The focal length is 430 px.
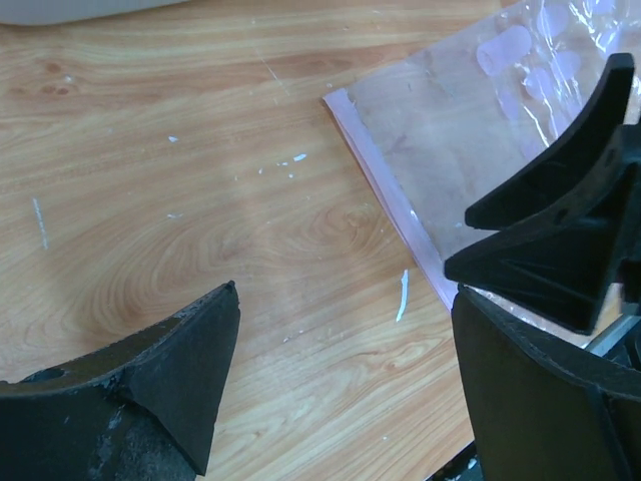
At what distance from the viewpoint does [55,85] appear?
0.677 ft

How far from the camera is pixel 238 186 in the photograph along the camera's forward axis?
0.24 m

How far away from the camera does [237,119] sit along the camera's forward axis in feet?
0.80

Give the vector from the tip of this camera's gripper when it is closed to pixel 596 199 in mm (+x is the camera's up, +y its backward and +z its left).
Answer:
(35, -10, -97)

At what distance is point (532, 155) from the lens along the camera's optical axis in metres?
0.35

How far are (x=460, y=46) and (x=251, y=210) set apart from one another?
0.723 feet

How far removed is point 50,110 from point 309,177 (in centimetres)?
13.0

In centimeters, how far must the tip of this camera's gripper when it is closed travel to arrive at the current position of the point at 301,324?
9.8

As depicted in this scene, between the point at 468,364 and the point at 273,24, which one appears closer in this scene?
the point at 468,364

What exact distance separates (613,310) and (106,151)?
1.353 ft

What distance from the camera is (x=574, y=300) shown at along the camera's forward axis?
0.661 feet

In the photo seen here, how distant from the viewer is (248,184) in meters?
0.24

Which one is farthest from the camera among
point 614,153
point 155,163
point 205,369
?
point 155,163

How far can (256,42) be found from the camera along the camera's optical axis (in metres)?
0.26

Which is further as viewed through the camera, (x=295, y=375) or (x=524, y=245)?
(x=295, y=375)

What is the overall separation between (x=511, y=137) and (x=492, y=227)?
117 mm

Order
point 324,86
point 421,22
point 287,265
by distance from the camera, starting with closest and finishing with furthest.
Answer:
point 287,265, point 324,86, point 421,22

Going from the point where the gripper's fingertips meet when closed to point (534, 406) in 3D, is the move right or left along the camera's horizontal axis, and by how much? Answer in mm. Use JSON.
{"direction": "right", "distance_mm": 34}

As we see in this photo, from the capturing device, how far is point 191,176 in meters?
0.23

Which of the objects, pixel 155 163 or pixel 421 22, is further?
pixel 421 22

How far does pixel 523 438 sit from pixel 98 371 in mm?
84

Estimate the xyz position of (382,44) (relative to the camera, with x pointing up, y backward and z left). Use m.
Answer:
(0.135, -0.297, -0.043)

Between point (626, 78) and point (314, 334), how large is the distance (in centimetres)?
19.9

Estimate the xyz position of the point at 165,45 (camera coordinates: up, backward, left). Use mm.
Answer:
(102, -232, 81)

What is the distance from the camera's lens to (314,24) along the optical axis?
0.28 metres

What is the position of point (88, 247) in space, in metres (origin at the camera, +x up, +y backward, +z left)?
(-0.003, -0.202, 0.105)

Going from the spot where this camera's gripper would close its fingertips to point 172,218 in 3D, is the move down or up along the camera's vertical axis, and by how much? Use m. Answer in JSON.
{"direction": "up", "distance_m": 0.030}
